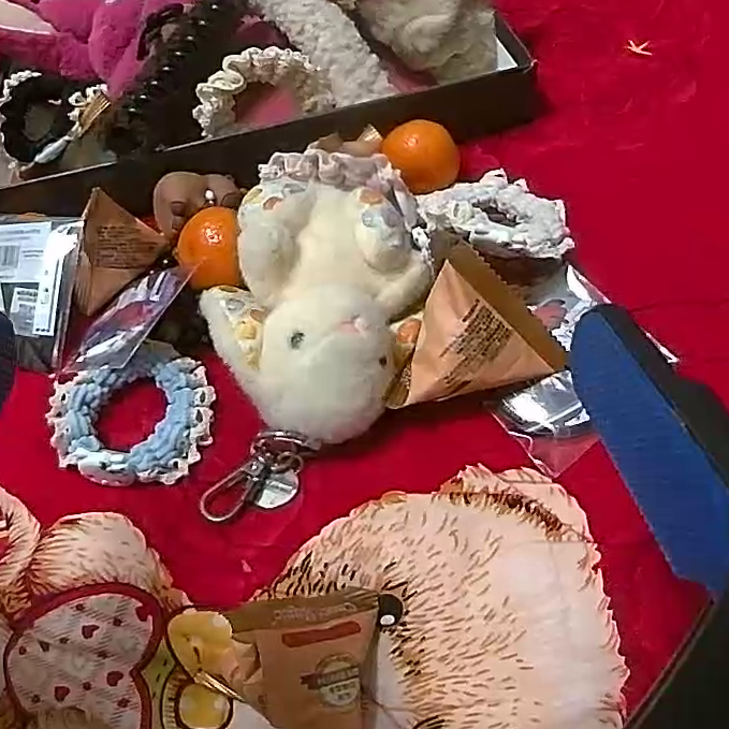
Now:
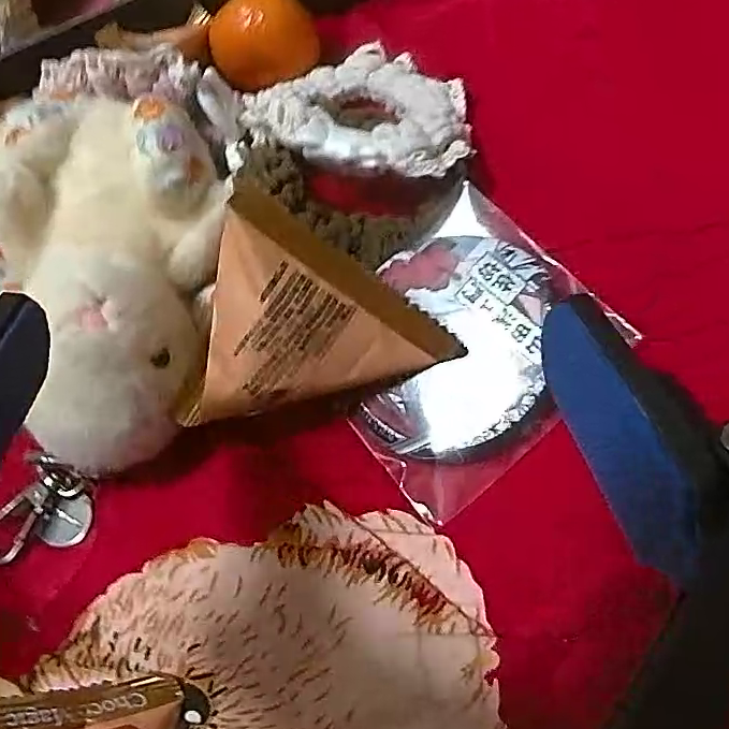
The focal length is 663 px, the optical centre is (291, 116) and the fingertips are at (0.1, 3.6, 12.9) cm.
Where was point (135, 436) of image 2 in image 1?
[365, 412]
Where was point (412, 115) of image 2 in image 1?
[539, 219]
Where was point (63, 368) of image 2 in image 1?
[329, 362]
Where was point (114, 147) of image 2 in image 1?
[340, 220]
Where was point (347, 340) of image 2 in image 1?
[507, 352]
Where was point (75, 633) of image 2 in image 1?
[288, 569]
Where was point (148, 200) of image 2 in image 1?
[370, 257]
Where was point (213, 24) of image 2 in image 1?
[385, 141]
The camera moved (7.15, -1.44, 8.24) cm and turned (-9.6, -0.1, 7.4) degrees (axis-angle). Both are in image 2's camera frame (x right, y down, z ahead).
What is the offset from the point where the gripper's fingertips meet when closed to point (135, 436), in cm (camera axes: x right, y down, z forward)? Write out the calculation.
Match in image 1: (365, 412)
Lens distortion: too large to triangulate
Depth by eye ~ 13.8 cm
Right of the camera ~ -3.6 cm
Down from the camera ~ 7.4 cm
From the fingertips = (right, down, depth) - fingertips = (-3.6, 7.4, 13.8) - (0.1, 3.6, 12.9) = (-3.7, 3.8, 0.9) cm
If I closed now, would that point be between the fingertips? no
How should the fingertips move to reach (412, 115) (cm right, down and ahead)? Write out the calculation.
Match in image 1: (539, 219)
Lens distortion: too large to triangulate
Depth by eye ~ 18.6 cm
Right of the camera = (x - centre x) * depth / focal length = (412 - 291) * 18.6 / 663 = 3.4 cm
Down from the camera = (y - centre y) * depth / focal length = (115 - 116) * 18.6 / 663 = 0.0 cm
From the fingertips = (right, down, depth) - fingertips = (3.4, 0.0, 18.6) - (0.1, 3.6, 12.9) = (3.3, -3.6, 5.7) cm
If I closed now, would that point be between the fingertips? no
